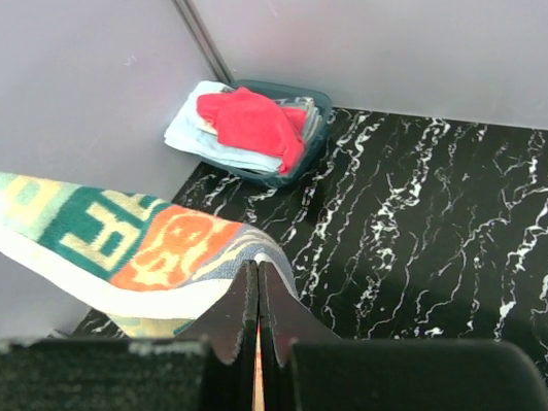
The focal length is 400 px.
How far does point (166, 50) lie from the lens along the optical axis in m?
0.905

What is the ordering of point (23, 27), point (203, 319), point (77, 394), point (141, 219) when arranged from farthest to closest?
point (23, 27)
point (141, 219)
point (203, 319)
point (77, 394)

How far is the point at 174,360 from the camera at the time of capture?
3.3 centimetres

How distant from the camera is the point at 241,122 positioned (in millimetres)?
863

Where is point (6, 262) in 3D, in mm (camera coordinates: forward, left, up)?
(738, 505, -107)

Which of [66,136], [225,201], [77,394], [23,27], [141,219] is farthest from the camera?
[225,201]

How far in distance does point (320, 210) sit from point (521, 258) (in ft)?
1.110

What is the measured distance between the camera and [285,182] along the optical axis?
2.769ft

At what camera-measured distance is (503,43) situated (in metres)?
0.630

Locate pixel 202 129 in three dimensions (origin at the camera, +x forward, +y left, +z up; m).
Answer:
(0.928, 0.165, 0.175)

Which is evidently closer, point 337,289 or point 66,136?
point 337,289

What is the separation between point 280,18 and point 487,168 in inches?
18.93

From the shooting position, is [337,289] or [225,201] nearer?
[337,289]

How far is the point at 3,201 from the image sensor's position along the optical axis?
0.244m

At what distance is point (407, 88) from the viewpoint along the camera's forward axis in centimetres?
79.2

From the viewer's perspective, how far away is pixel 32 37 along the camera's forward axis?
0.684 m

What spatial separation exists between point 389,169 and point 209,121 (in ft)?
1.350

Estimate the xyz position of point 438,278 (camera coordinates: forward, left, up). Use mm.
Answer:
(624, -253, -113)

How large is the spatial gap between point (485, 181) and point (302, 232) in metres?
0.328

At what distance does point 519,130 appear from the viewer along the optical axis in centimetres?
72.8

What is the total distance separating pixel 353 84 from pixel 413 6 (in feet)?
0.731

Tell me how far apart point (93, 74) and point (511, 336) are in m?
0.838

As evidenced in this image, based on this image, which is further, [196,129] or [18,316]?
[196,129]
